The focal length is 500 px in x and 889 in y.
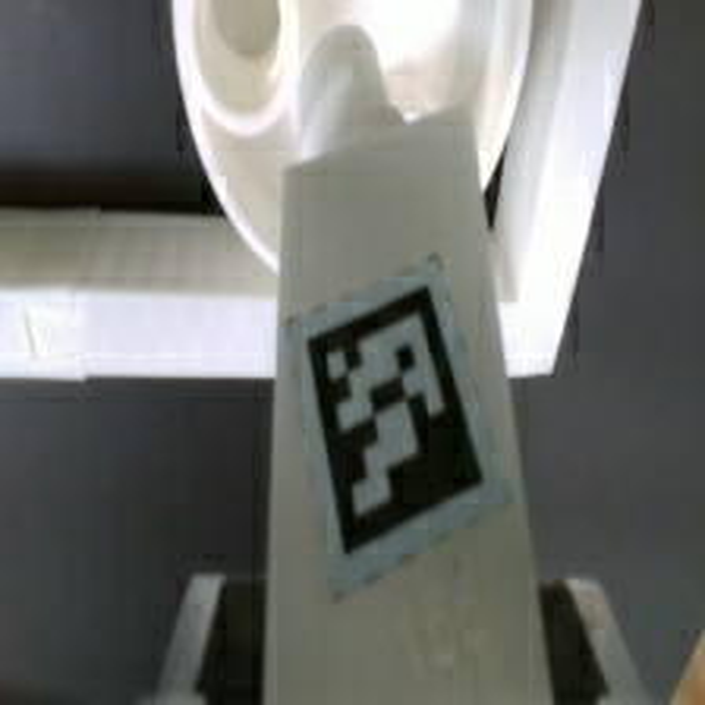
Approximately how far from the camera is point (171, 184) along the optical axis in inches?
7.27

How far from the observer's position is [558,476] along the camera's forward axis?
0.261 m

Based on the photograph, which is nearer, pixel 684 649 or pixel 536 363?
pixel 536 363

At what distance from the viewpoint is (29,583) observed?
254 mm

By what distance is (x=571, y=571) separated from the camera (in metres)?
0.292

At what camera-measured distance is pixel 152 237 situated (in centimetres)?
18.0

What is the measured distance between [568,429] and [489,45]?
132mm

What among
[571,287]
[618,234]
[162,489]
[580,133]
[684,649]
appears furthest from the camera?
[684,649]

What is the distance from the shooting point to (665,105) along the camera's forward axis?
19.2 cm

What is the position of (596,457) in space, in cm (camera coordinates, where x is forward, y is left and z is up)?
(25.8, -12.4, -3.2)

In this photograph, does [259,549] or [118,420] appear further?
[259,549]

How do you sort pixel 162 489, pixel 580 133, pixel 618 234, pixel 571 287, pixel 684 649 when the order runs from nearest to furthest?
1. pixel 580 133
2. pixel 571 287
3. pixel 618 234
4. pixel 162 489
5. pixel 684 649

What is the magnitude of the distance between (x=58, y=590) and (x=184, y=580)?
2.49 inches

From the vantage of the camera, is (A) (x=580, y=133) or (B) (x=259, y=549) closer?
(A) (x=580, y=133)

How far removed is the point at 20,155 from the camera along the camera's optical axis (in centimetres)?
17.6

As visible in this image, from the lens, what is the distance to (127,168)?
0.594ft

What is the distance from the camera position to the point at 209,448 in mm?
232

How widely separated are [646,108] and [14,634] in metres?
0.335

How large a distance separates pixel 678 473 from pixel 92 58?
11.64 inches

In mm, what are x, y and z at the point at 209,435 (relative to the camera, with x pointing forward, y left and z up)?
(229, 68, -23)

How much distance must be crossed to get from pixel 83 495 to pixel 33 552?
37 millimetres

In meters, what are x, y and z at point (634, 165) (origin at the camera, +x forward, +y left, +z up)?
(0.199, -0.110, 0.041)

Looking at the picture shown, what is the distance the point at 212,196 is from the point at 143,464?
89 mm
